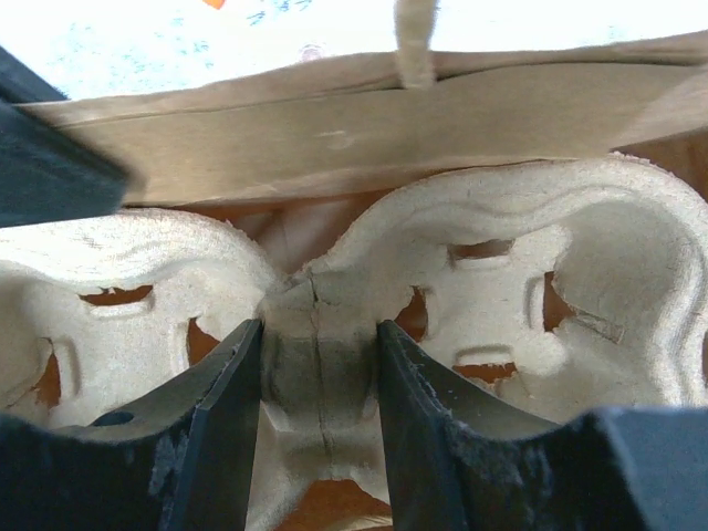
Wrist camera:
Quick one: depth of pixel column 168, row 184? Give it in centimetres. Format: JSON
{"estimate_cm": 11.4}

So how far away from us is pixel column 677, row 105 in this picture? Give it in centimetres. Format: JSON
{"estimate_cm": 9.9}

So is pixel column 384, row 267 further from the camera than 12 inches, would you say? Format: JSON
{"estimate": false}

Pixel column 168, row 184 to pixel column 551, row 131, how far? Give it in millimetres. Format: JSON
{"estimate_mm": 88}

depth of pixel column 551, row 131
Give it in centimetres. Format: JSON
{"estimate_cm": 10.5}

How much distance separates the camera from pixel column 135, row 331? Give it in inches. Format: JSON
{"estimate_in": 6.1}

